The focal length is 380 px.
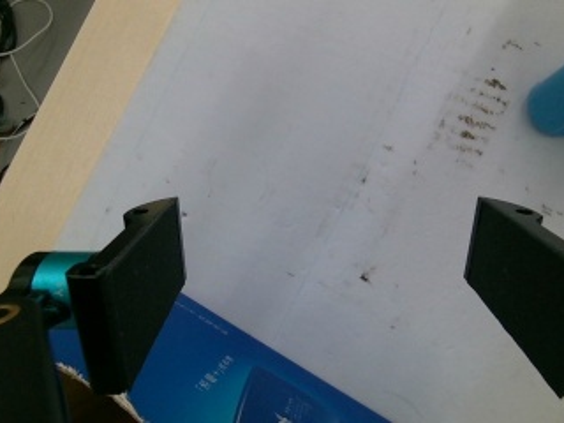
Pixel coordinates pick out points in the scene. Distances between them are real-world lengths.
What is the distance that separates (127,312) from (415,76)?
11.41 inches

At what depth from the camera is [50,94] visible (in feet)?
1.21

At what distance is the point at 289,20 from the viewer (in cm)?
31.7

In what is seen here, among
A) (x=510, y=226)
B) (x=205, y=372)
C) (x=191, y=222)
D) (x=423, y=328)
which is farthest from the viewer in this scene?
(x=191, y=222)

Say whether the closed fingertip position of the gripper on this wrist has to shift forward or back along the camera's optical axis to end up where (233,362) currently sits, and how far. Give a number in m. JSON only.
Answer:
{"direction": "forward", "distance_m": 0.127}

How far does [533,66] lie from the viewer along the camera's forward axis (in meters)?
0.29

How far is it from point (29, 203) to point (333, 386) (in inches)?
12.56

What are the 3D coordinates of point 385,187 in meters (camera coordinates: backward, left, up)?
(-0.297, -0.081, 0.019)

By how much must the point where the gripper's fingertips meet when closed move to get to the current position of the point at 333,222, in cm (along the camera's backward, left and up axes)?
(-18.8, -2.8, -0.2)

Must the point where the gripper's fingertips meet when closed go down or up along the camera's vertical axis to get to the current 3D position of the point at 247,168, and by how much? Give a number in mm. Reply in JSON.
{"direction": "up", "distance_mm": 43}

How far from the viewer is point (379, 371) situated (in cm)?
28.9

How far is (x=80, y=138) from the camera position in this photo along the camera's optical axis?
35.9 cm

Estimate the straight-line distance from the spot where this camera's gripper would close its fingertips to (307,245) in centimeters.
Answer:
19.1

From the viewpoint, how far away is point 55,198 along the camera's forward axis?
1.178ft

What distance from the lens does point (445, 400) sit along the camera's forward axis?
0.28 m

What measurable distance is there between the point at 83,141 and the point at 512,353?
40.1 centimetres

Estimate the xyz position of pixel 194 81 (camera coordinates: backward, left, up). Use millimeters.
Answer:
(-326, 74, 110)

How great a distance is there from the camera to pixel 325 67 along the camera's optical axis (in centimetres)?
31.0

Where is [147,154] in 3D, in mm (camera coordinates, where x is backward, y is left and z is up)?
(-328, 114, 49)

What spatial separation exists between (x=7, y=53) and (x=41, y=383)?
1.43 m

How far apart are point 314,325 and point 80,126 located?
0.915ft

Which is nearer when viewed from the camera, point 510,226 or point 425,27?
point 510,226

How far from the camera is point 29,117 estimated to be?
3.698 feet

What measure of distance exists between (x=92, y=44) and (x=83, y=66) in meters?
0.02

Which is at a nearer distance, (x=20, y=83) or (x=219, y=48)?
(x=219, y=48)

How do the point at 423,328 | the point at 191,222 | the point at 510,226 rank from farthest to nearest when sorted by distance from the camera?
the point at 191,222 → the point at 423,328 → the point at 510,226

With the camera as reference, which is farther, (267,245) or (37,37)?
(37,37)
